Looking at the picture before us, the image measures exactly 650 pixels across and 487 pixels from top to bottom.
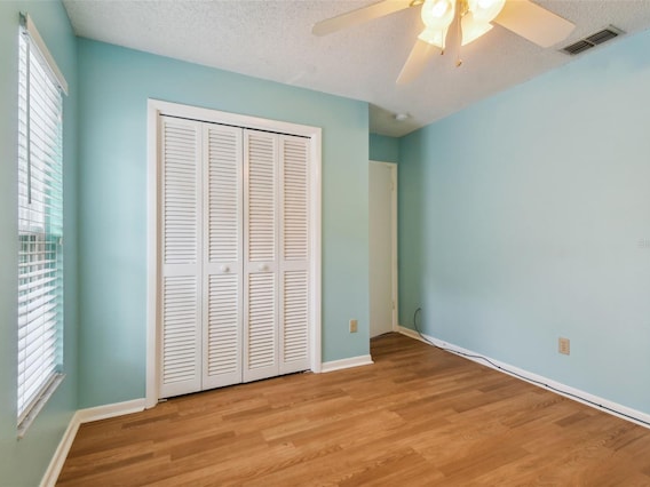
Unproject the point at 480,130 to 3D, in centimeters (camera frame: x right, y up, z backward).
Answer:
(152, 111, -307)

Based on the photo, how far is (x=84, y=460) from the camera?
5.18 feet

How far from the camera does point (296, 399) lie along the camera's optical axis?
88.9 inches

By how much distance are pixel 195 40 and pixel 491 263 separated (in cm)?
306

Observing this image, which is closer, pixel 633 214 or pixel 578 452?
pixel 578 452

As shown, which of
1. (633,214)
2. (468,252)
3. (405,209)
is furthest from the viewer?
(405,209)

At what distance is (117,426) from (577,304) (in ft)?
10.9

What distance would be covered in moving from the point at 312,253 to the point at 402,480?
1.70 m

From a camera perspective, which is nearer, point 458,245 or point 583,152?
point 583,152

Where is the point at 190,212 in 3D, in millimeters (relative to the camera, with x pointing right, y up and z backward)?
(-1020, 238, -2270)

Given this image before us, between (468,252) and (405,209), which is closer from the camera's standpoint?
(468,252)

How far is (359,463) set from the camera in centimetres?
162

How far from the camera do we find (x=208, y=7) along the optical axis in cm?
173

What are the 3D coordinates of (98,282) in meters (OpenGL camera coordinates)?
(-1.51, -0.26, -1.97)

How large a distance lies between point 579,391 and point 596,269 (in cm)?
92

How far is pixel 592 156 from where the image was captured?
229 cm

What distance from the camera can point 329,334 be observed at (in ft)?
9.18

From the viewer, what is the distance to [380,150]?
394 centimetres

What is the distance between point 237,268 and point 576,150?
9.00ft

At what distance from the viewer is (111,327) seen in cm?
201

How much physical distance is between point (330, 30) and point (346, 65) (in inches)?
42.3

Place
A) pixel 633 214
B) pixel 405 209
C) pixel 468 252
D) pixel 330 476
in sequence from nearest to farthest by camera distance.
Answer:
pixel 330 476
pixel 633 214
pixel 468 252
pixel 405 209

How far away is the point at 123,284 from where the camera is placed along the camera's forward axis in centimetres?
204
